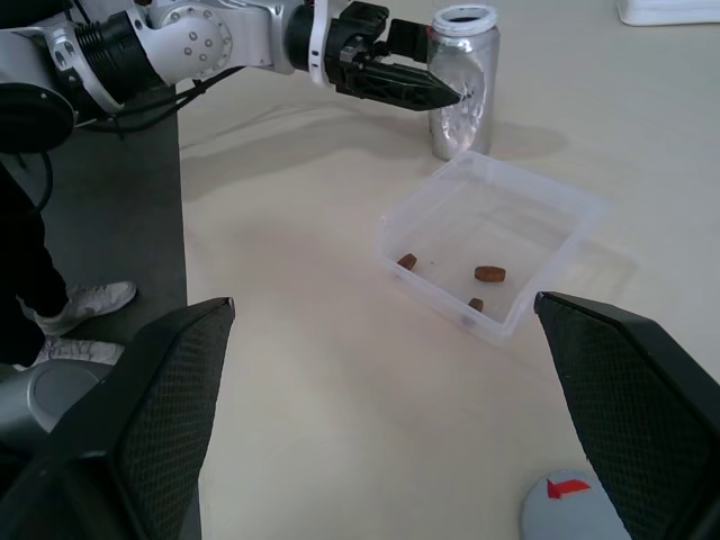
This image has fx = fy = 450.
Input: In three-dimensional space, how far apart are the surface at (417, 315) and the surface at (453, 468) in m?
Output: 0.093 m
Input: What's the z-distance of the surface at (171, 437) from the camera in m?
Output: 0.068 m
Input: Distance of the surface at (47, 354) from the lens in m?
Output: 1.053 m
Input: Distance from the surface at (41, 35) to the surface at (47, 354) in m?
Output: 0.974 m
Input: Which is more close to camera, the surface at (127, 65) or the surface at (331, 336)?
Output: the surface at (331, 336)
